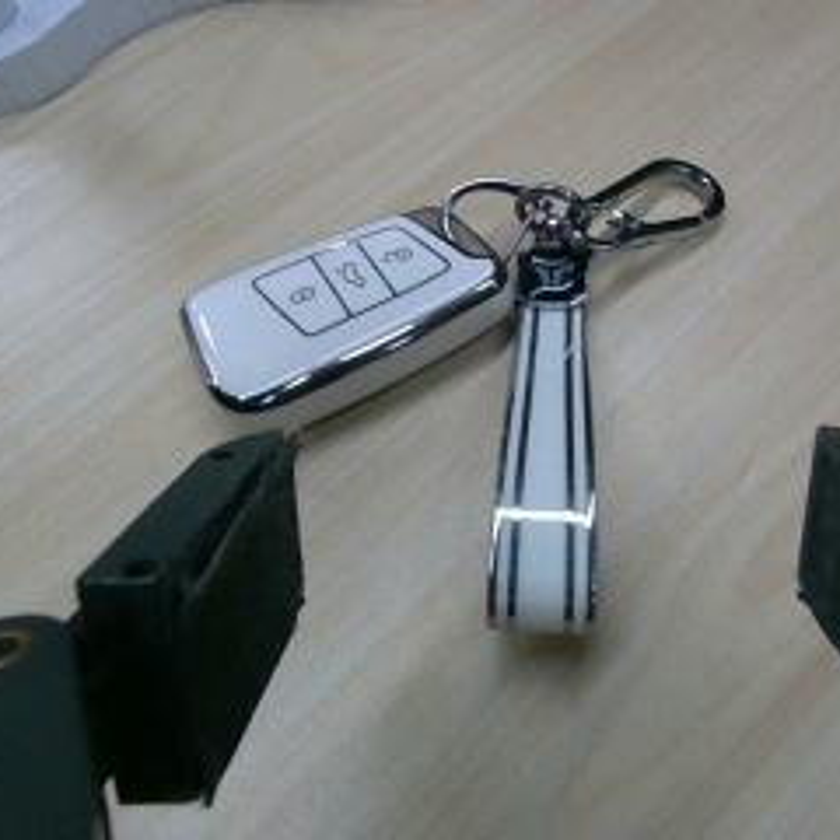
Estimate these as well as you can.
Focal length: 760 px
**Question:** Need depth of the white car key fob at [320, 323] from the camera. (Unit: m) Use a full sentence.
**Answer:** The camera is separated from the white car key fob at [320, 323] by 0.152 metres.

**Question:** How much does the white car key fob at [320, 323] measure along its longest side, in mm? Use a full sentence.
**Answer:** Measured along its longest side, the white car key fob at [320, 323] is about 63 millimetres.

